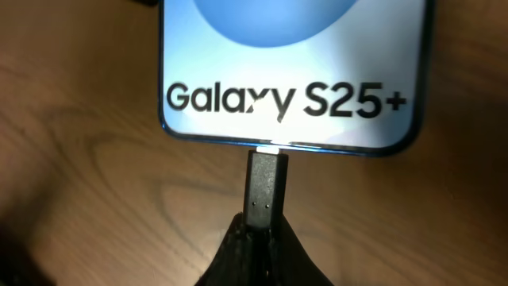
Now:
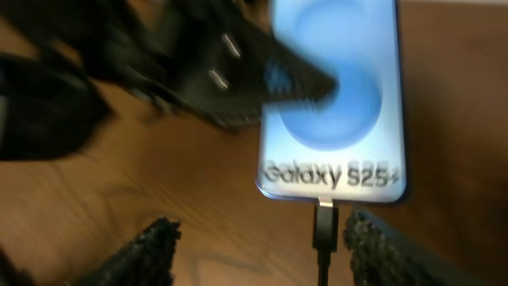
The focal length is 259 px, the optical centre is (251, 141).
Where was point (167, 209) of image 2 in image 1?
[120, 131]
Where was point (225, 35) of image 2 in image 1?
out of view
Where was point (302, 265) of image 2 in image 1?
hidden
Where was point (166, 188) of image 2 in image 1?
[117, 107]
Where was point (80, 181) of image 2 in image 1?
[11, 104]
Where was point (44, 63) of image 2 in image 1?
out of view
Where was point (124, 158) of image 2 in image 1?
[60, 73]
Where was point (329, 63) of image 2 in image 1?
out of view
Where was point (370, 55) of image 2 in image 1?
out of view
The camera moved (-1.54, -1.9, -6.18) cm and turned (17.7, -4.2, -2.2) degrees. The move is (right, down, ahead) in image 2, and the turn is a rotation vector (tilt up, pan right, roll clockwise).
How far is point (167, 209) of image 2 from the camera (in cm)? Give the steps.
Same point in image 1: (120, 131)
Lens distortion: small
Without the rotation = (120, 131) rotated by (-17.7, 4.2, 2.2) degrees = (138, 207)
Disparity in x = 138 - 167 = -29 px
Pixels from centre = 138 - 251 = -113 px
Depth = (focal length · move right - pixels from centre · move ahead) / disparity = (259 · (-1.54) - (-113) · (-6.18)) / (-29) = (-398.86 - 698.34) / (-29) = -1097.2 / (-29) = 37.8 cm
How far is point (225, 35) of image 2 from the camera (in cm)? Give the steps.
Same point in image 1: out of view, so can't triangulate
Depth by eye ≈ 14.6 cm
